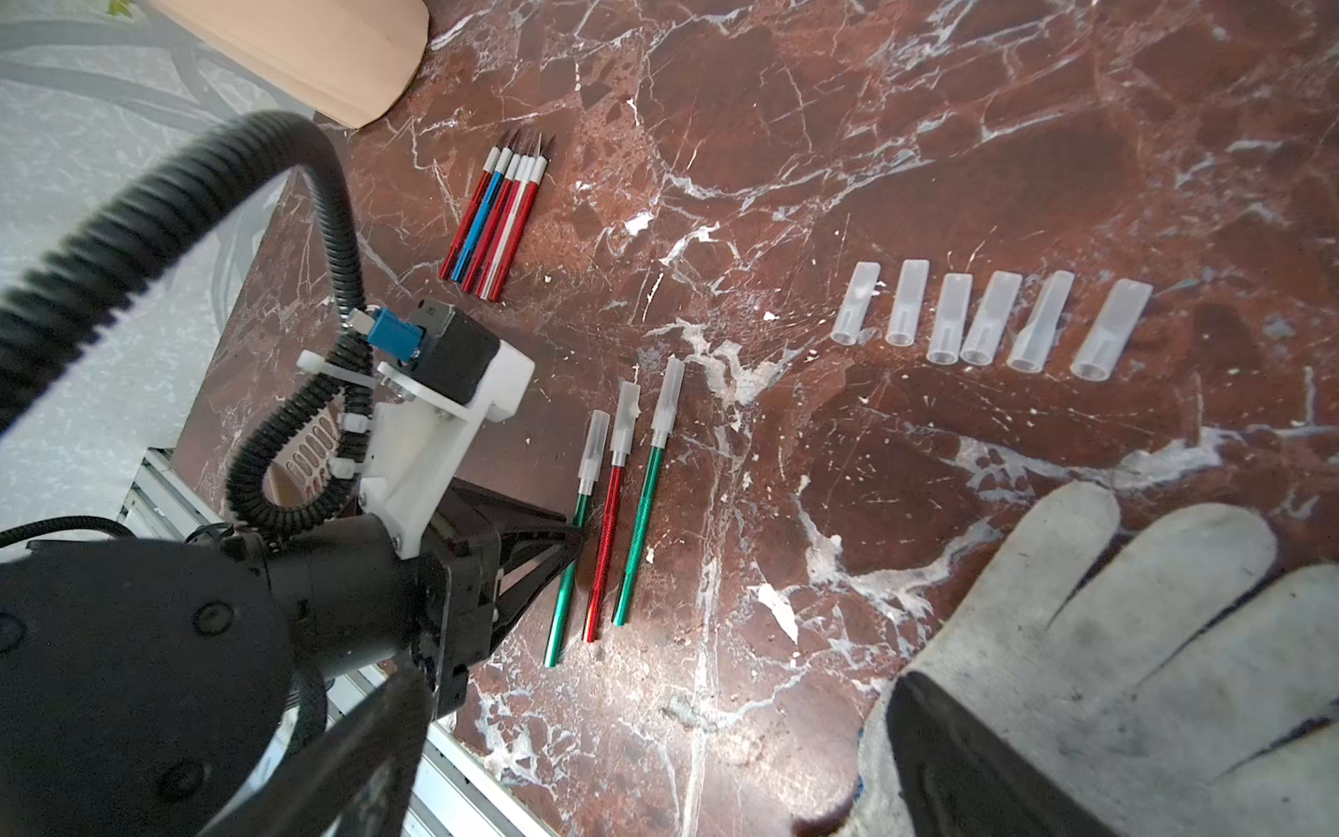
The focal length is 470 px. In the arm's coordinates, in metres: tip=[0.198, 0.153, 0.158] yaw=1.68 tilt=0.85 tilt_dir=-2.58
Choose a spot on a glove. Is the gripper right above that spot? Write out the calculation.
Glove: at (1130, 637)
Where the gripper would land: (796, 619)
Offset right in the picture ≈ 0.120 m
Offset up in the picture ≈ 0.001 m
Picture right, in the arm's axes = (cos(yaw), sin(yaw)) = (cos(1.68), sin(1.68)) = (-0.109, 0.994)
Picture up, in the arm's axes = (-sin(yaw), cos(yaw)) = (-0.994, -0.109)
Move = offset right × picture right + offset up × picture up = 0.120 × (-0.109, 0.994) + 0.001 × (-0.994, -0.109) = (-0.014, 0.119) m
Target = tip + move = (0.198, 0.153) + (-0.014, 0.119) = (0.184, 0.272) m
Length of the move = √((-0.014)² + 0.119²) = 0.120 m
Lined up (within 0.02 m)? 0.120 ≥ 0.02, so no
